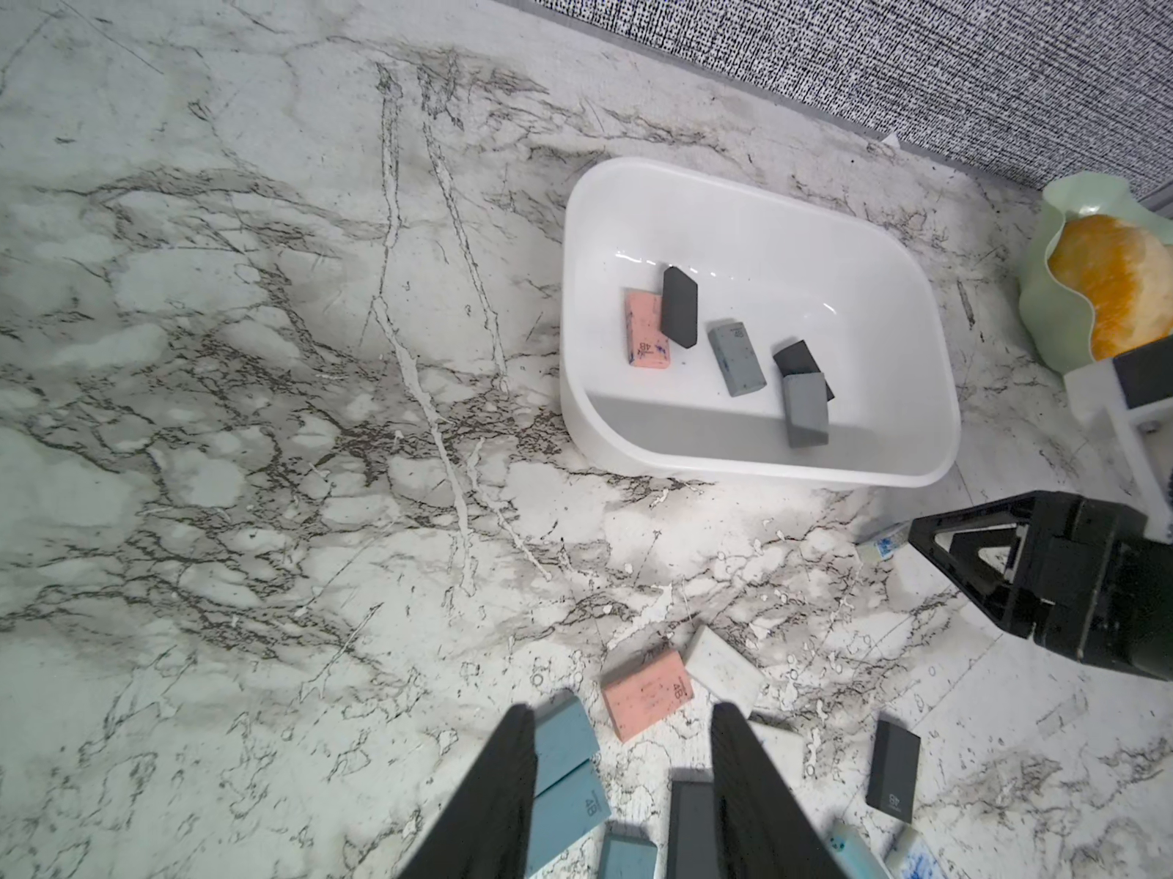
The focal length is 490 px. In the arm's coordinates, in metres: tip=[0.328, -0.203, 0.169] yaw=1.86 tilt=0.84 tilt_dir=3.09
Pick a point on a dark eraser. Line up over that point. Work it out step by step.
Dark eraser: pixel (692, 827)
Going straight down, the gripper lands at: (502, 660)
Error right in the picture: about 0.092 m
Error up in the picture: about -0.072 m
Picture right, in the arm's axes = (cos(yaw), sin(yaw)) = (cos(1.86), sin(1.86)) = (-0.285, 0.958)
Picture up, in the arm's axes = (-sin(yaw), cos(yaw)) = (-0.958, -0.285)
Move = error right * picture right + error up * picture up = 0.092 * (-0.285, 0.958) + (-0.072) * (-0.958, -0.285) = (0.043, 0.109) m
Target = tip + move = (0.328, -0.203) + (0.043, 0.109) = (0.371, -0.094) m
Distance to move = sqrt(0.043^2 + 0.109^2) = 0.117 m
Already lined up (within 0.02 m)? 0.117 >= 0.02, so no
